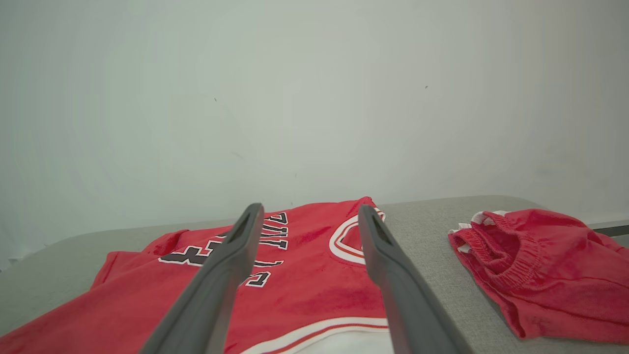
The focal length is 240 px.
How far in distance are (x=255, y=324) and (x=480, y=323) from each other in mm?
202

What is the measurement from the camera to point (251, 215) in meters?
0.096

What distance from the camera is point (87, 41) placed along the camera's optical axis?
2.010 feet

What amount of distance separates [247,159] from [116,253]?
0.419m

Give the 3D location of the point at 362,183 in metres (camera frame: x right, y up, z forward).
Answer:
(0.151, -0.016, 0.722)

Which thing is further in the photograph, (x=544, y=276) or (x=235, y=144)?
(x=235, y=144)

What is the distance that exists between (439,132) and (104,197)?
41.72 inches

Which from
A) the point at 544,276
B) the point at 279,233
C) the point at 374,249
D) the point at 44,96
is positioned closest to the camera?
the point at 374,249

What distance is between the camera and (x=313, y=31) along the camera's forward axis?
23.04 inches

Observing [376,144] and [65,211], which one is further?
[65,211]

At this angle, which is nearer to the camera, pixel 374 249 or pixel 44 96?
pixel 374 249

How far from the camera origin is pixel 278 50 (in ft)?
1.979

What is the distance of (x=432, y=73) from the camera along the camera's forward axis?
0.605 m

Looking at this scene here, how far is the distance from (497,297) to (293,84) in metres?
0.588

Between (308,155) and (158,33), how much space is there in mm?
500

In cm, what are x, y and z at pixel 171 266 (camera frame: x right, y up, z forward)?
(-16.8, -10.6, 28.5)

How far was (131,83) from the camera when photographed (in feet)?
2.123

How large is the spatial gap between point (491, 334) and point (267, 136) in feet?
2.012

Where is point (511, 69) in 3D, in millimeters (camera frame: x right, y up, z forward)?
(507, 277, 591)

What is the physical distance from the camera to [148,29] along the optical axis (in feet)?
1.962

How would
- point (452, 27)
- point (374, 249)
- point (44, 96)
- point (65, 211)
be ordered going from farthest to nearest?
point (65, 211)
point (44, 96)
point (452, 27)
point (374, 249)

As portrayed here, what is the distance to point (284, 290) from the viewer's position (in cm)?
25.8

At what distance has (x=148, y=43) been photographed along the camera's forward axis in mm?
610
